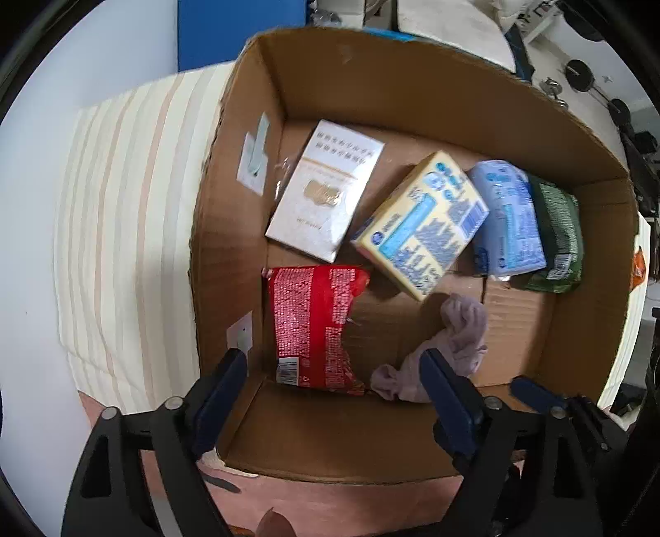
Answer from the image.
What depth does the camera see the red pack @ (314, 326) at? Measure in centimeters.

approx. 17.4 cm

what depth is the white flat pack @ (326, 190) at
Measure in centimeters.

approx. 17.5 cm

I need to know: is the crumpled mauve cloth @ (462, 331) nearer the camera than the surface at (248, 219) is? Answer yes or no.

no

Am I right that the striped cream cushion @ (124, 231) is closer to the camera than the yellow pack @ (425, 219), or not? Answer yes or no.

no

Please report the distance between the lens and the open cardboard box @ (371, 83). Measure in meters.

approx. 0.125 m

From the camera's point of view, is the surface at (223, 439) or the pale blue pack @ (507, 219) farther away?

the pale blue pack @ (507, 219)

